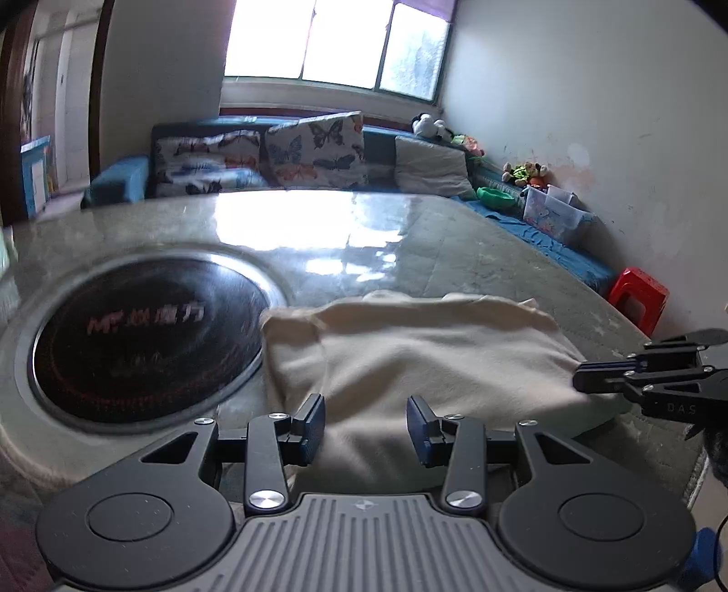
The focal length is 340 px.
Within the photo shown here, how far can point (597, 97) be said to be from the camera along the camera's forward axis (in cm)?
145.2

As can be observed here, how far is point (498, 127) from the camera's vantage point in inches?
89.91

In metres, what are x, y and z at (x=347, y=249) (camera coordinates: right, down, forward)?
(-0.023, -0.086, 0.405)

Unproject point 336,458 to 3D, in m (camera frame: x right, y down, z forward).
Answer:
(-0.014, 0.066, 0.151)

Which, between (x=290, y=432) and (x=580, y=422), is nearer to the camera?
(x=290, y=432)

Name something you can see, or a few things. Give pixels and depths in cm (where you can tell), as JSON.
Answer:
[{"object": "round black hob", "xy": [150, 337], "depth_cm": 22.7}, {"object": "glass-topped table", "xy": [455, 237]}, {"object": "clear toy box", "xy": [552, 213]}, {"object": "red stool", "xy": [637, 296], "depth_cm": 128.9}, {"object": "cream garment", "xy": [422, 359], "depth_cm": 22.3}]

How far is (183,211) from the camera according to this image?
17.10 inches

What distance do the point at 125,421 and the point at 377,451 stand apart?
154 millimetres

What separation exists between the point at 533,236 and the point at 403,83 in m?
2.041

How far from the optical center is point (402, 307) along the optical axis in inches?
10.70

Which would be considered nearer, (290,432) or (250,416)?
(290,432)

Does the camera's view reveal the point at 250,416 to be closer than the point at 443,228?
Yes

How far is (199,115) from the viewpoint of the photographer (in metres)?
1.551

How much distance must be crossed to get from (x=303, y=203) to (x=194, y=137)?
1.551 m

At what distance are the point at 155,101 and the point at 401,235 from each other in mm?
1917

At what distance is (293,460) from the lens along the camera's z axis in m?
0.094

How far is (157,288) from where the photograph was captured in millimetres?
278

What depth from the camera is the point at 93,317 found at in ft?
0.742
